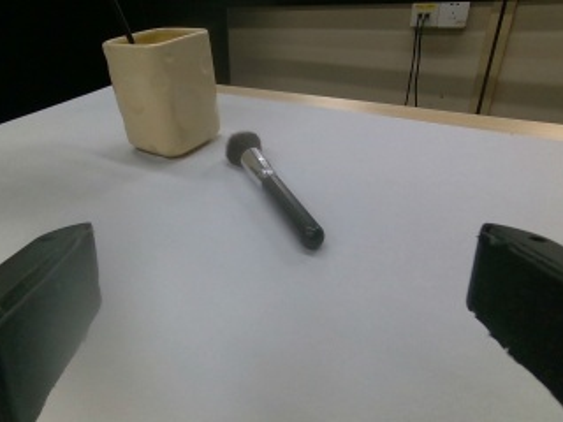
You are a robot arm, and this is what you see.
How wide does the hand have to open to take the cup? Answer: 99 mm
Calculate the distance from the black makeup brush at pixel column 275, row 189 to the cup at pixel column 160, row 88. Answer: 146 mm
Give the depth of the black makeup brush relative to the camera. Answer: 288 mm
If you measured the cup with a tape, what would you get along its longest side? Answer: 139 mm
